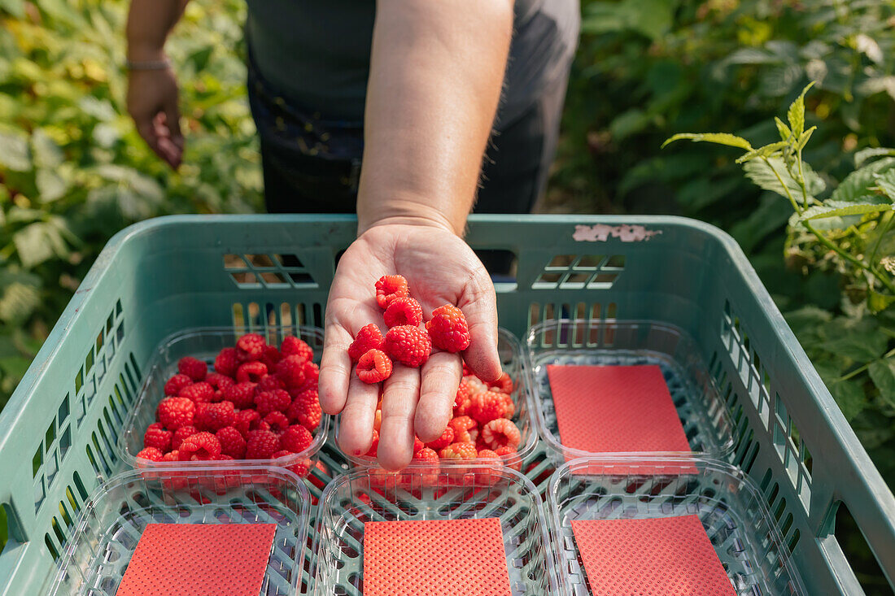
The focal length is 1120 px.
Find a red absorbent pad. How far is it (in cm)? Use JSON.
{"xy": [651, 557], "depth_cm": 65.6}
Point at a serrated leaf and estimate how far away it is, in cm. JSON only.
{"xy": [712, 139], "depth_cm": 66.4}
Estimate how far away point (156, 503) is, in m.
0.68
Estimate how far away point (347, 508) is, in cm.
68.0
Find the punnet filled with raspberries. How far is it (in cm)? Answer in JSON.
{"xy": [229, 402], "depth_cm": 74.1}
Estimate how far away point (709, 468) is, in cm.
69.1
